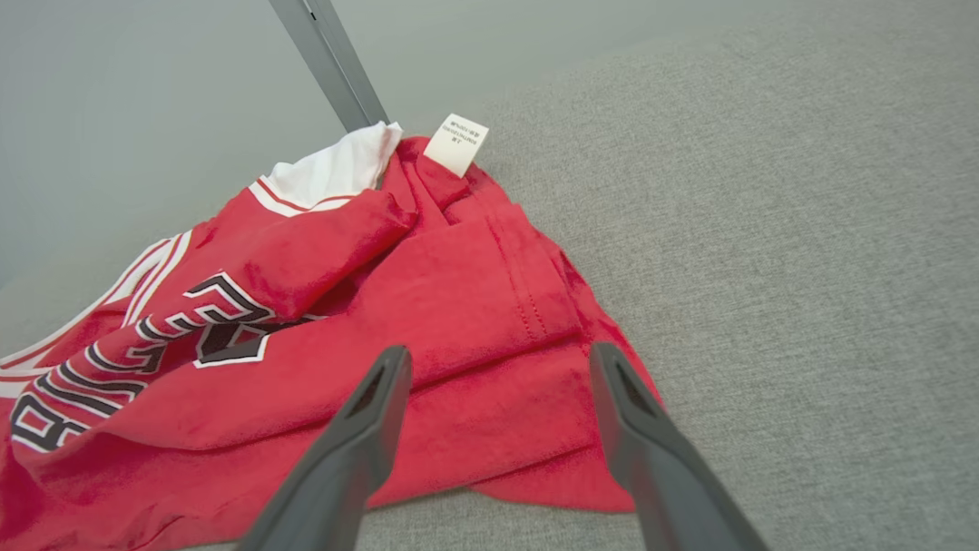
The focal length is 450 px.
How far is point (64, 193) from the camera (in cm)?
77.5
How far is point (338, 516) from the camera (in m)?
0.07
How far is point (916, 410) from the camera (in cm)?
13.9
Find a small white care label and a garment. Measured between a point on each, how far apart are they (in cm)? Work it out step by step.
Small white care label: pixel (459, 138), depth ≈ 25.4 cm
Garment: pixel (121, 453), depth ≈ 20.5 cm
Gap across the image ≈ 22.9 cm
Depth gap = 25.4 - 20.5 = 4.9 cm
Straight-line distance = √(gap across the image² + depth gap²) = √(22.9² + 4.9²) = 23.4 cm
